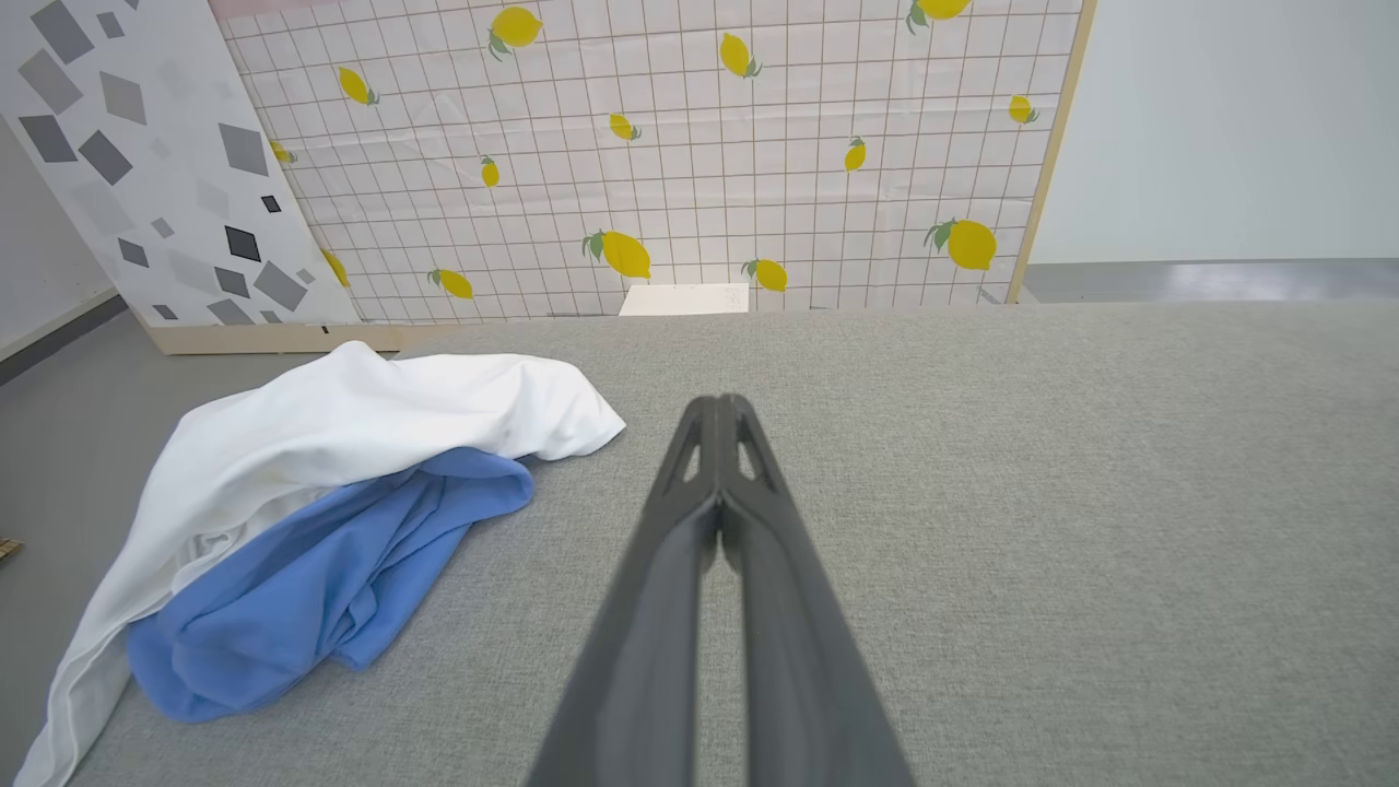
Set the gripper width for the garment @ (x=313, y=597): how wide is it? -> 0.070 m
